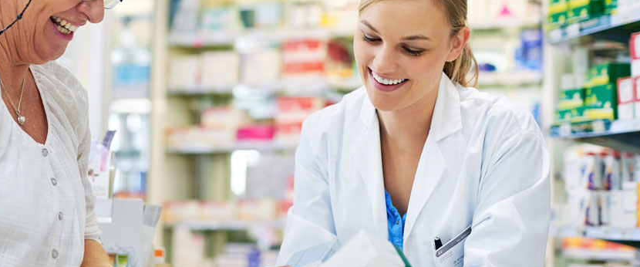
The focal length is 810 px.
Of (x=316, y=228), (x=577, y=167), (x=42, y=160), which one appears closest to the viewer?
(x=42, y=160)

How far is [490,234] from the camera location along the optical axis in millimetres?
1817

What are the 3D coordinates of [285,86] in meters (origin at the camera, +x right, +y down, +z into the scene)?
(-0.22, -0.30, 5.16)

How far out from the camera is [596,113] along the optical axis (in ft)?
9.49

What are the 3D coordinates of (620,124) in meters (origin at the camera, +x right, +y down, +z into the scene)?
(1.00, -0.03, 2.77)

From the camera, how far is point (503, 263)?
1.79m

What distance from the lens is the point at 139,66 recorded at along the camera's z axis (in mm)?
5559

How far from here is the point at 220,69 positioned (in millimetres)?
5381

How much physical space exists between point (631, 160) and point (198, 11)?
11.1 feet

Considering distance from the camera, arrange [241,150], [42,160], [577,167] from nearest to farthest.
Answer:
[42,160] → [577,167] → [241,150]

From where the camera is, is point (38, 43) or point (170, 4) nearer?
point (38, 43)

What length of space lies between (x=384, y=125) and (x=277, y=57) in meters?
3.12

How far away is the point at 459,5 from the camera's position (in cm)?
200

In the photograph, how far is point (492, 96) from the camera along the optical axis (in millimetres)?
2108

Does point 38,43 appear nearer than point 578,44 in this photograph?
Yes

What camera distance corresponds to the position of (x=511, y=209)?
1823 millimetres

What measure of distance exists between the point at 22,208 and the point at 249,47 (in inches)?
173

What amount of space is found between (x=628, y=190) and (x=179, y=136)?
10.8 feet

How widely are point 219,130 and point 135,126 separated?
2.86 feet

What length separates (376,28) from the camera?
6.23 feet

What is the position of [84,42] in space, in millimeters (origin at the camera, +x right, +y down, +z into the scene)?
(-1722, -669, 5834)

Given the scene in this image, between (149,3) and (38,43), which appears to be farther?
(149,3)

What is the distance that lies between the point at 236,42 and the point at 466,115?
3570 mm
